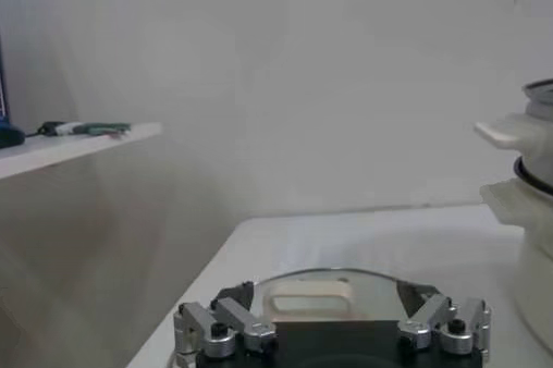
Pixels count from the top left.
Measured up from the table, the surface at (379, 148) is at 11.4 centimetres.
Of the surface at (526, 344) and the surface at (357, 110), the surface at (526, 344) is lower.
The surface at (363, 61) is 26.4 centimetres above the table.
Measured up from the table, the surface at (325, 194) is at 3.3 centimetres.
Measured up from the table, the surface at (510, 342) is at 0.0 centimetres.
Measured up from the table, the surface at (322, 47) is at 29.3 centimetres.
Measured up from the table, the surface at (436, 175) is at 5.6 centimetres.
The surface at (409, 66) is 24.7 centimetres above the table.
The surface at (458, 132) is 13.1 centimetres above the table.
